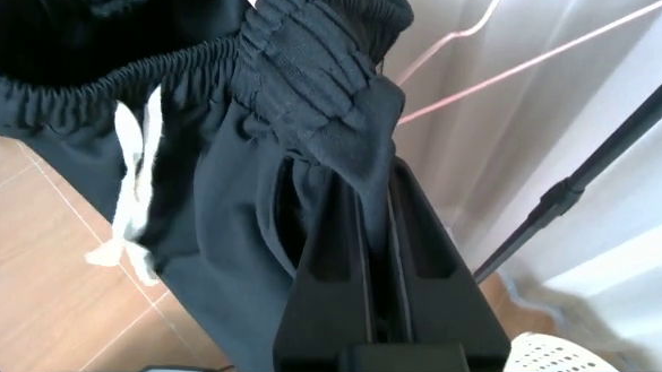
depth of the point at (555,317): 120.2 centimetres.
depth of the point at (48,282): 123.3 centimetres.
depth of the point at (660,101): 32.6 centimetres.
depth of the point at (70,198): 141.4 centimetres.
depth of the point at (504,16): 64.4 centimetres.
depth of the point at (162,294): 123.4 centimetres.
